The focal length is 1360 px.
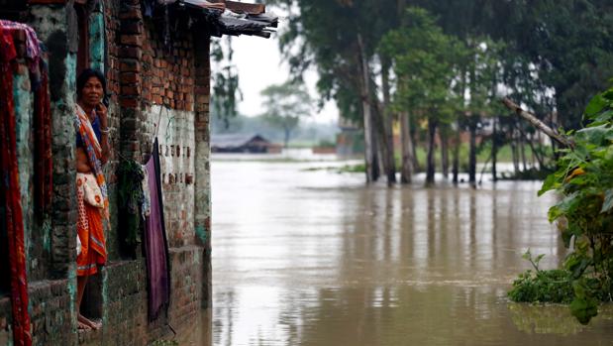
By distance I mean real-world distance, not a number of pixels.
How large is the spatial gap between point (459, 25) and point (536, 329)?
3857 centimetres

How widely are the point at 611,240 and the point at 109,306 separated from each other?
3749 millimetres

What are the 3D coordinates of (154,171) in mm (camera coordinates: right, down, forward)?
(-1292, -17, 11562)

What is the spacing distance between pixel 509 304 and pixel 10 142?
7657mm

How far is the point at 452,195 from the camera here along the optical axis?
3884 cm

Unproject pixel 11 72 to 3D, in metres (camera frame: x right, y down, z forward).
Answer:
(-1.70, -0.58, 7.82)

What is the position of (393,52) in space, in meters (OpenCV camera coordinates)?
(3.08, -4.27, 47.88)

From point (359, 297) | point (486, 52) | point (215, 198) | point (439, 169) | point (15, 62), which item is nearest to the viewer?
point (15, 62)

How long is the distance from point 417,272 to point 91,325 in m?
8.48

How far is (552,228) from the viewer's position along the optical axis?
81.1 feet

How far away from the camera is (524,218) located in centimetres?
2786

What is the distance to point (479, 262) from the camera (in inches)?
741

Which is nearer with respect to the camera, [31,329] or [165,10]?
[31,329]

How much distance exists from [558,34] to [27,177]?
38.5 metres

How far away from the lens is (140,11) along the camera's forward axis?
439 inches

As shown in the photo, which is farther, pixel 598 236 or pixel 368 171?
pixel 368 171

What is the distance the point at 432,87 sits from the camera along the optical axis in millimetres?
47500

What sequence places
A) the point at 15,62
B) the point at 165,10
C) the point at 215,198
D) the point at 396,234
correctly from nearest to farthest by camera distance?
the point at 15,62, the point at 165,10, the point at 396,234, the point at 215,198

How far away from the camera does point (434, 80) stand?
157 ft

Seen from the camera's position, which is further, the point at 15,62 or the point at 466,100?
the point at 466,100

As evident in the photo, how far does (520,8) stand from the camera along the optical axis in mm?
44688

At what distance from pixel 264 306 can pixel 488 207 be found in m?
18.6

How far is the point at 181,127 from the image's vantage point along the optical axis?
1318 centimetres
